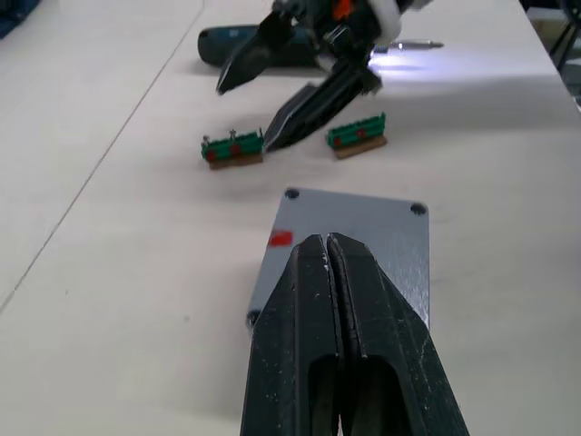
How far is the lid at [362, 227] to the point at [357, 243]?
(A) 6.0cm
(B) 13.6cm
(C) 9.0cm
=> C
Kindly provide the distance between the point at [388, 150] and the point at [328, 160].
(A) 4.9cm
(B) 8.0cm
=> A
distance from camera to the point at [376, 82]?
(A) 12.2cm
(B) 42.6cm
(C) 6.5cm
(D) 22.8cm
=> D
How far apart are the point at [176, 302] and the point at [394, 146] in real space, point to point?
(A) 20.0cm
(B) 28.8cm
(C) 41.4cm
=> A
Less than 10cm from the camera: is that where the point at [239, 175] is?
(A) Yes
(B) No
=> B
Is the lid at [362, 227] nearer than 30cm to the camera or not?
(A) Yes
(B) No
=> A
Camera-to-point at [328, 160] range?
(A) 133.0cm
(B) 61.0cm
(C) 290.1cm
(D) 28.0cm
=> D
